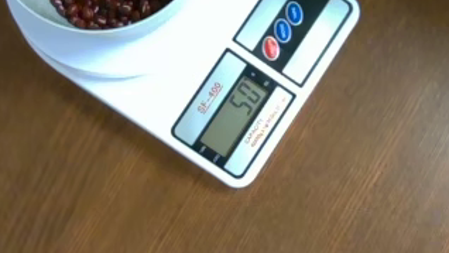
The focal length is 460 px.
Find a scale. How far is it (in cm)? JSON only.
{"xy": [252, 40], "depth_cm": 30.3}
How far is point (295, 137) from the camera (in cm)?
31.7
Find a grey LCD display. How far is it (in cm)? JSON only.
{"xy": [219, 137], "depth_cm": 29.8}
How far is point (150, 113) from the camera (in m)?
0.29
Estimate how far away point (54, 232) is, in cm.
31.0
